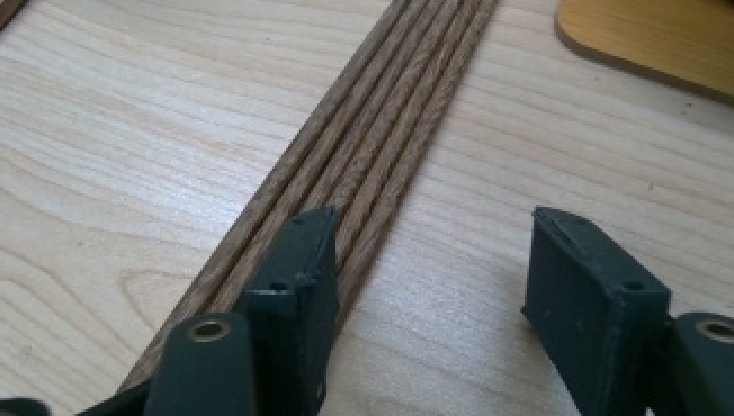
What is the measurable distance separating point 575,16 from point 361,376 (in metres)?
0.12

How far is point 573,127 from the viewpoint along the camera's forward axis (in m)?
0.13

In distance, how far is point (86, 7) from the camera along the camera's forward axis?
0.551 feet

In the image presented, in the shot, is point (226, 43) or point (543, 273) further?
point (226, 43)

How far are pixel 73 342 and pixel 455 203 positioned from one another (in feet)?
0.32

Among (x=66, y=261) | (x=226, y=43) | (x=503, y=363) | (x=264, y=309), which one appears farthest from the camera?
(x=226, y=43)

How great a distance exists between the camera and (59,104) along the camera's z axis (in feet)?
0.49

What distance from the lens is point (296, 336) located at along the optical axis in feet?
0.23

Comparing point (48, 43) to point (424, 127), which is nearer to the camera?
point (424, 127)

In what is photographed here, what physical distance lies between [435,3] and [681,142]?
0.08m

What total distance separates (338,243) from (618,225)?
0.07 meters

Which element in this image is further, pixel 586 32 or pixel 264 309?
pixel 586 32

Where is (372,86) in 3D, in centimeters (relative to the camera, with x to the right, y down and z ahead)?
(0.2, -3.5, 13.9)

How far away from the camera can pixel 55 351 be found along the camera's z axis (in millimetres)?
118

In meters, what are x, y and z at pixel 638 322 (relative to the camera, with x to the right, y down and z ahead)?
(0.038, 0.016, 0.065)

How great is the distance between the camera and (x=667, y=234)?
0.380ft

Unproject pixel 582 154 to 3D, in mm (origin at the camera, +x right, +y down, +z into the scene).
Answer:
(57, -14, 127)

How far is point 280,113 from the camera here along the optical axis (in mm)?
142

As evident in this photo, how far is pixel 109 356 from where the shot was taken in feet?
0.38

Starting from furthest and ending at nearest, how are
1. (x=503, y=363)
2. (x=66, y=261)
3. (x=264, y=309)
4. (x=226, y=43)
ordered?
1. (x=226, y=43)
2. (x=66, y=261)
3. (x=503, y=363)
4. (x=264, y=309)

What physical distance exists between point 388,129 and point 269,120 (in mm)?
35

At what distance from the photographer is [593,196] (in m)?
0.12

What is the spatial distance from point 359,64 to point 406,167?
0.04 meters
